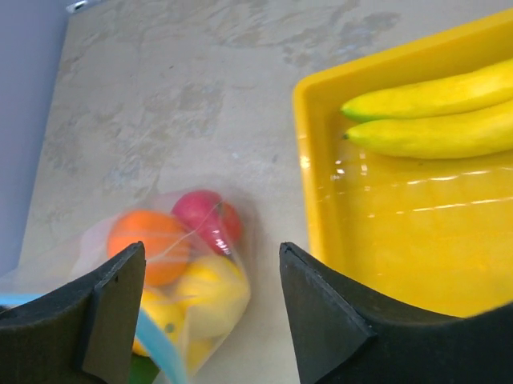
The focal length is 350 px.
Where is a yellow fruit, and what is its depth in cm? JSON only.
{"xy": [466, 92], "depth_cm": 27.5}
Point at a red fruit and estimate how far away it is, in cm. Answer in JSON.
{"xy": [203, 212], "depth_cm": 34.4}
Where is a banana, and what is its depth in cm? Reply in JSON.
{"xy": [486, 131], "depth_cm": 26.6}
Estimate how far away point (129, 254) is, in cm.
13.0
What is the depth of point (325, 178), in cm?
34.0
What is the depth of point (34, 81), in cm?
67.2
